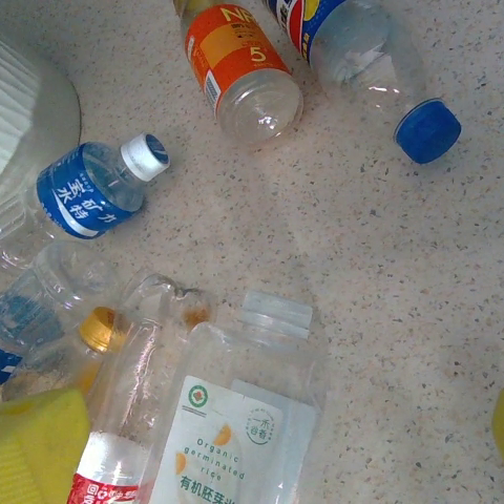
how much do we shift the wrist sideways to center the fingers on the blue-capped bottle at (90, 189)
Report lengths in millimeters.

Left: 137 millimeters

how much do we shift the wrist sideways to center the fingers on the blue-labelled bottle at (357, 46)
Report lengths in millimeters.

Right: 39 millimeters

From the tips of the fingers, how far forward along the approach axis is the blue-labelled bottle at (357, 46) (millimeters)?

187 millimeters

Self-check: in my camera frame, up or down to aim at the blue-labelled bottle at (357, 46)?

Up

What is the forward (approach-axis) distance from the jaw tips to the blue-capped bottle at (90, 189) (millimeters)?

208 millimeters

